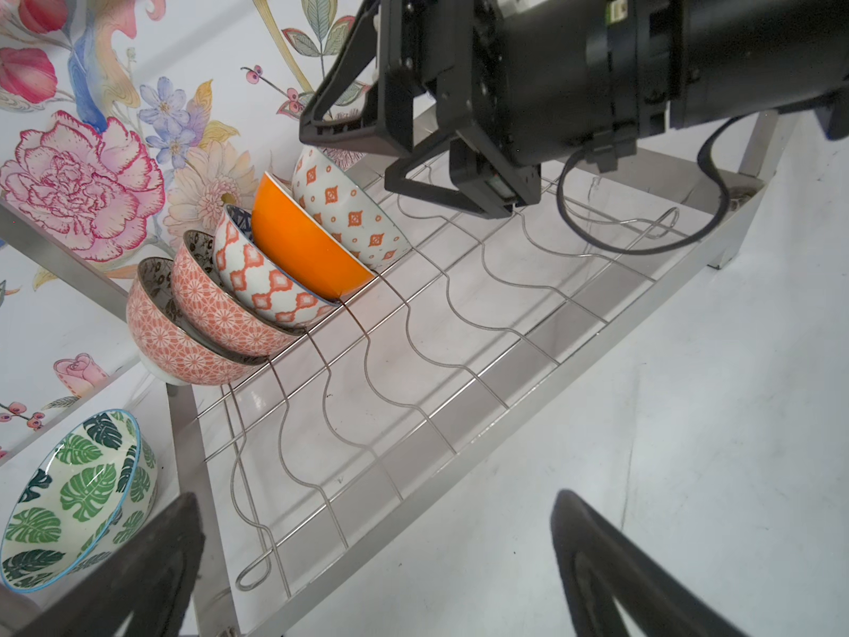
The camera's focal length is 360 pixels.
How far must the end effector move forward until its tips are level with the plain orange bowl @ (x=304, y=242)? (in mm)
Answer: Roughly 172mm.
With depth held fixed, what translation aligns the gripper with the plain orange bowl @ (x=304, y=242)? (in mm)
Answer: Jog 50mm to the left and 17mm up.
